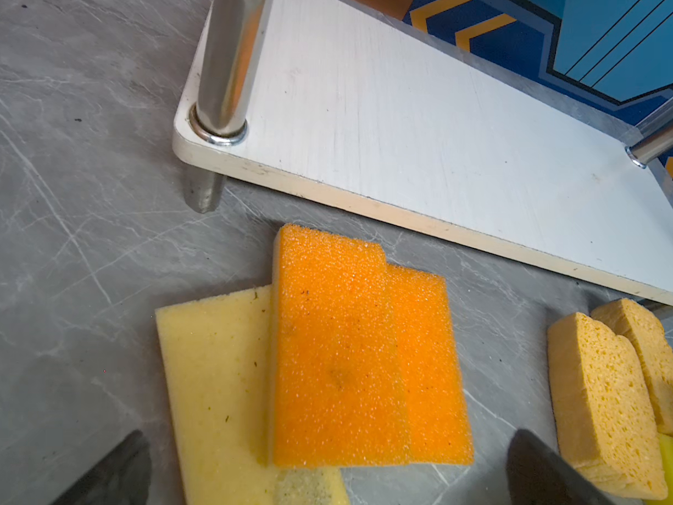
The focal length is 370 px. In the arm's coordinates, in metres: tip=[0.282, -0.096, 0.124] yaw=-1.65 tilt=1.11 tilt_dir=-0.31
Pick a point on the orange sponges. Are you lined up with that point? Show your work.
Orange sponges: pixel (331, 346)
Going straight down, the gripper lands at: (241, 480)
Offset right in the image ~ 0.034 m
Offset up in the image ~ 0.054 m
Image right, in the arm's axes = (cos(yaw), sin(yaw)) = (cos(-1.65), sin(-1.65)) = (-0.079, -0.997)
Image up, in the arm's axes = (-sin(yaw), cos(yaw)) = (0.997, -0.079)
Move = offset right * image right + offset up * image up = 0.034 * (-0.079, -0.997) + 0.054 * (0.997, -0.079) = (0.051, -0.038) m
Target = tip + move = (0.282, -0.096) + (0.051, -0.038) = (0.333, -0.134) m
Length of the move = sqrt(0.051**2 + (-0.038)**2) = 0.064 m
Lined up (within 0.02 m)? 0.064 >= 0.02, so no
